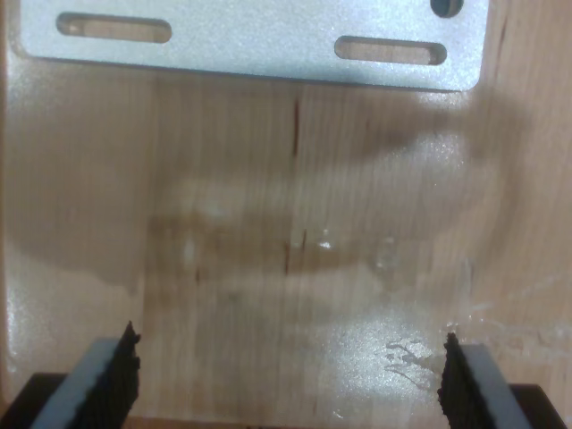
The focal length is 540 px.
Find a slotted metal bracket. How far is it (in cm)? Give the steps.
Location: (255, 37)
Opposite edges: (22, 45), (483, 45)
Span in the image = 483 − 22 = 461 px
Physical span ≈ 12.8 cm
Depth = focal length × physical span / span in the image = 540 × 12.8 / 461 = 15.0 cm
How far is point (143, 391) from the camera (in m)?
0.180
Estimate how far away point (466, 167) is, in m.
0.168
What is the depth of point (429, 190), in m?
0.169
